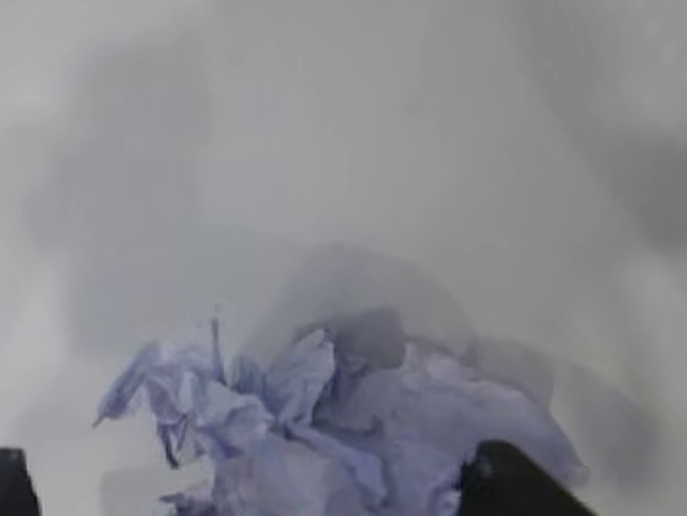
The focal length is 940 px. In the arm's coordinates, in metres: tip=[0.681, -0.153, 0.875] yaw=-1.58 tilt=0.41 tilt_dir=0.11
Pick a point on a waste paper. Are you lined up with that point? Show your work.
Waste paper: pixel (305, 513)
Spot straight below the gripper: (249, 423)
Gap right in the picture: about 0.009 m
Gap up in the picture: about -0.014 m
Picture right, in the arm's axes = (cos(yaw), sin(yaw)) = (cos(-1.58), sin(-1.58)) = (-0.009, -1.000)
Picture up, in the arm's axes = (-sin(yaw), cos(yaw)) = (1.000, -0.009)
Move = gap right * picture right + gap up * picture up = 0.009 * (-0.009, -1.000) + (-0.014) * (1.000, -0.009) = (-0.014, -0.009) m
New position = tip + move = (0.681, -0.153) + (-0.014, -0.009) = (0.667, -0.162) m
Distance to move = sqrt((-0.014)^2 + (-0.009)^2) = 0.017 m
Lined up (within 0.02 m)? 0.017 < 0.02, so yes
